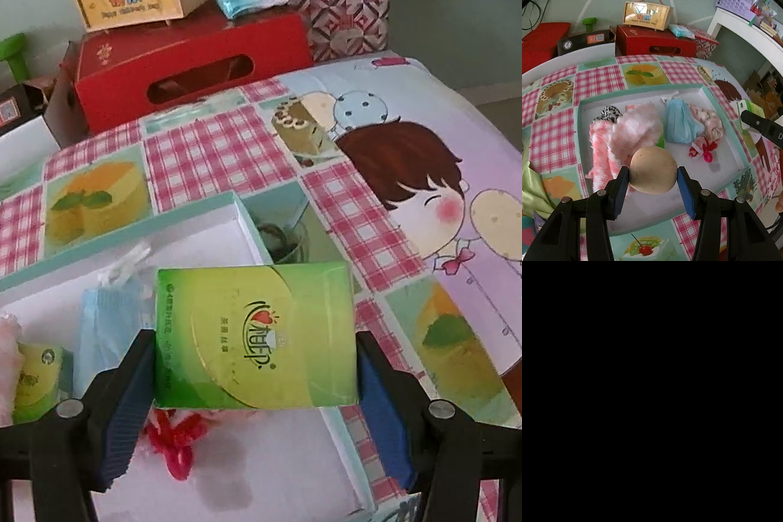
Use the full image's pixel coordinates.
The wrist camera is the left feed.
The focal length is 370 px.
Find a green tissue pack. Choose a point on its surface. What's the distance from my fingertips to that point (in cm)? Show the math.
Where the fingertips would meet: pixel (254, 340), depth ≈ 12.9 cm
Green tissue pack: pixel (254, 338), depth ≈ 10.7 cm
Forward = object depth - fingertip depth = 10.7 - 12.9 = -2.2 cm
Right of the fingertips ≈ 0.0 cm
Down from the fingertips ≈ -0.7 cm
Straight-line distance = sqrt(forward^2 + right^2 + down^2) = sqrt((-2.2)^2 + 0.0^2 + (-0.7)^2) = 2.3 cm
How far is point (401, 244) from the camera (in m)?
0.254
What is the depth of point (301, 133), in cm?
34.4
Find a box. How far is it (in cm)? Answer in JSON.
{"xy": [232, 212], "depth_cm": 28.3}
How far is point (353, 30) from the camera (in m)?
0.547
